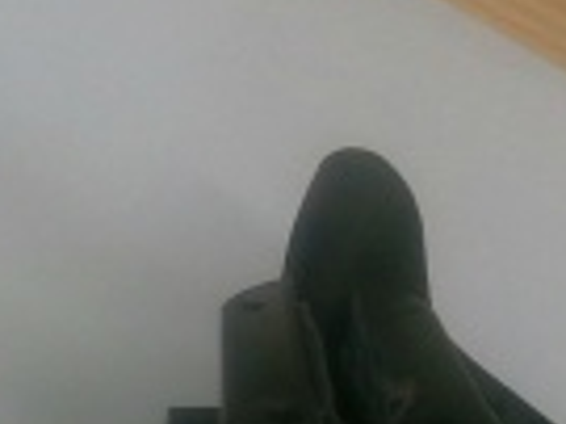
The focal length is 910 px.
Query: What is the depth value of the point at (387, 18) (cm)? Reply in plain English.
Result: 22.7 cm or so.
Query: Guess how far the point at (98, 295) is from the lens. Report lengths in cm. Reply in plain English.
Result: Somewhere near 16.5 cm.
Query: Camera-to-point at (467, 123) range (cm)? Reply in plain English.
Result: Roughly 21.0 cm from the viewpoint.
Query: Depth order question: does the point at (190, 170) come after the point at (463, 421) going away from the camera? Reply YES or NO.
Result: YES
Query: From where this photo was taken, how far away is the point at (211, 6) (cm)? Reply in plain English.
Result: The camera is 21.8 cm from the point at (211, 6).
